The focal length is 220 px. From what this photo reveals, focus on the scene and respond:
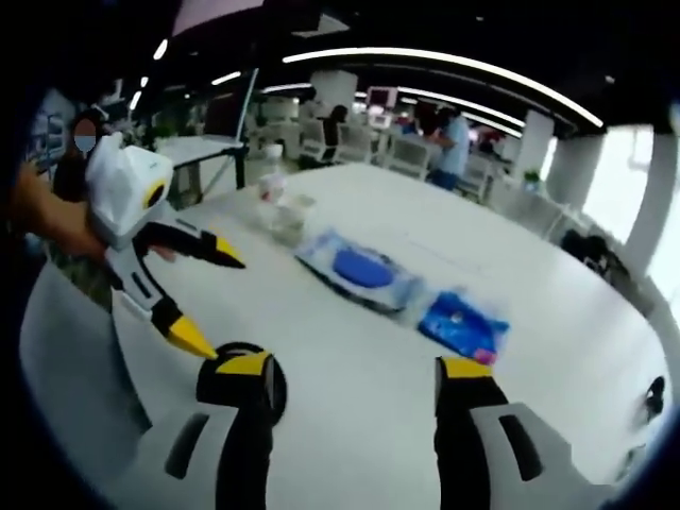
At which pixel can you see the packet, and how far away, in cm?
[361, 271], 36.9 cm

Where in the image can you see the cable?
(279, 390)

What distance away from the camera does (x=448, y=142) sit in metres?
2.050

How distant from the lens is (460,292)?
29.7 centimetres

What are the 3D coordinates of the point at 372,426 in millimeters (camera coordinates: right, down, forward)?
(23, 172, 184)

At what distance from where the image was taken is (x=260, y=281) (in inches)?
13.17

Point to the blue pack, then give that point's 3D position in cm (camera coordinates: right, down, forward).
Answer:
[462,324], at (16.7, 9.8, 29.5)

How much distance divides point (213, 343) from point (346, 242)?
297 millimetres

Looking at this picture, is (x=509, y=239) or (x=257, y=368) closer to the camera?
(x=257, y=368)

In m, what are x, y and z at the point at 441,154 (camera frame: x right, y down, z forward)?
(1.030, -1.172, 2.193)

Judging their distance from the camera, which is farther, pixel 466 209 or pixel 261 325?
pixel 466 209

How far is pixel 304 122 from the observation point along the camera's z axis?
2685 mm

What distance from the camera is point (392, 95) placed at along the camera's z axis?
266.4 cm

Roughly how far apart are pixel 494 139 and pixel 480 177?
3144mm

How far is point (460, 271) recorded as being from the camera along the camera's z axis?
43.1 centimetres

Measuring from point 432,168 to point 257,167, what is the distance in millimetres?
2757

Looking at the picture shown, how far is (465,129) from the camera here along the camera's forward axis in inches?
79.19

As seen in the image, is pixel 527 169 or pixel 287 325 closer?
pixel 287 325

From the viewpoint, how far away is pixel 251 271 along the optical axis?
348 mm

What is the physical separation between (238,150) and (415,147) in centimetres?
215.1
